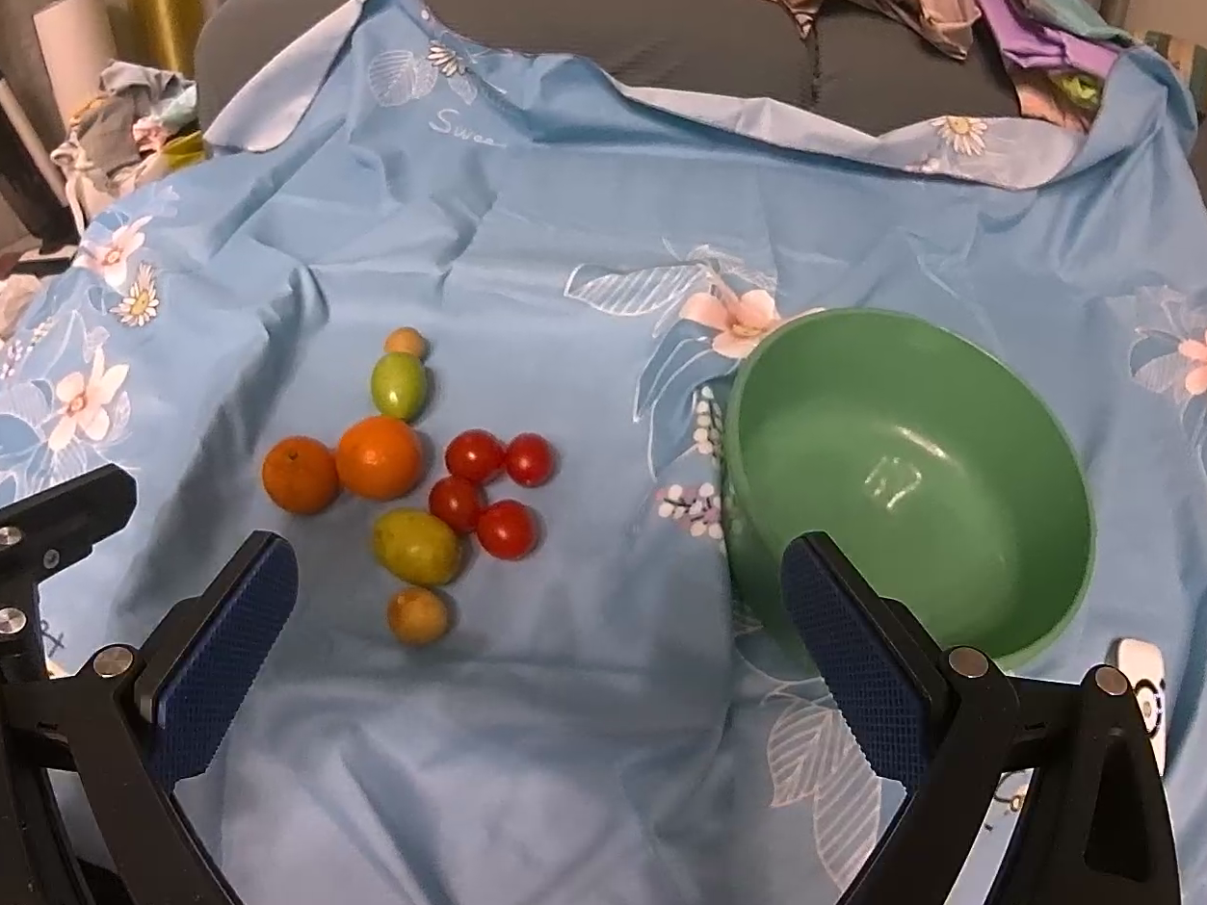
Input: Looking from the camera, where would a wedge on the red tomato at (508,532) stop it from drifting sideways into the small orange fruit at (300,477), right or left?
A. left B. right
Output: A
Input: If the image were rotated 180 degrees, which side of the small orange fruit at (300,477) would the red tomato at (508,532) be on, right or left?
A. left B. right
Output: A
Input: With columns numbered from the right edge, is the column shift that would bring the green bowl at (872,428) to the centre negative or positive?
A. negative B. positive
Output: B
